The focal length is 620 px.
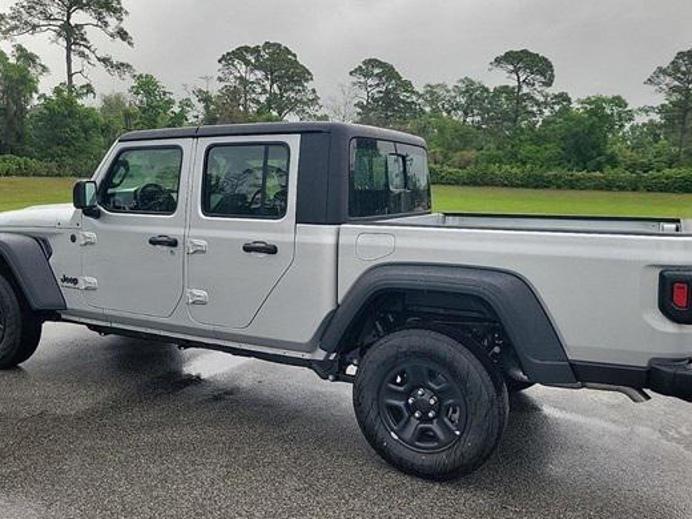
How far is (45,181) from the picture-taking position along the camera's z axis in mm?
41337

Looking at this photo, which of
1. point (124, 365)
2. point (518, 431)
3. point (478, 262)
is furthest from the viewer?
point (124, 365)

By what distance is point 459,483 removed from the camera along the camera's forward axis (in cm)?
326

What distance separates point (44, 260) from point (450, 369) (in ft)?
10.6

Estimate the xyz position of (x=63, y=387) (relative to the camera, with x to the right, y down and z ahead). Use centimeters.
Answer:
(-212, 96, 459)

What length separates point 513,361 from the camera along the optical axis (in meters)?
3.54

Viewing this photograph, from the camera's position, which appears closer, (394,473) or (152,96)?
(394,473)

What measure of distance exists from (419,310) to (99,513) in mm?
1947

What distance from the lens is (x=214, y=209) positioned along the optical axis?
3918mm

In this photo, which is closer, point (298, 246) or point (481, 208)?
point (298, 246)

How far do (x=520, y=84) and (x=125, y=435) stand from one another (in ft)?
254

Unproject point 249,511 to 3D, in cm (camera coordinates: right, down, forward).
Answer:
(-46, 119, 292)

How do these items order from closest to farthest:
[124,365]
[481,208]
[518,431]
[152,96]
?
[518,431]
[124,365]
[481,208]
[152,96]

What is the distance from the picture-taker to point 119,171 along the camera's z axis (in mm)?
4382

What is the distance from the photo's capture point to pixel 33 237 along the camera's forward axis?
4740mm

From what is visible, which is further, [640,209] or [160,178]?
[640,209]

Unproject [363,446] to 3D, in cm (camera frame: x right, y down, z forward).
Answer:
(11, 112, 370)

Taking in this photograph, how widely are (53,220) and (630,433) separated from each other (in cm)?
433

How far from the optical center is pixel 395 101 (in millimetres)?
72672

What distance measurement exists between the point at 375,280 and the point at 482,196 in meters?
39.1

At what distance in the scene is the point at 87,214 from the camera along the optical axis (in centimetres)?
443

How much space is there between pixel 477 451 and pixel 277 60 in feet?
227

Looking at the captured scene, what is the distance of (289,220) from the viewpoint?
3.61 meters
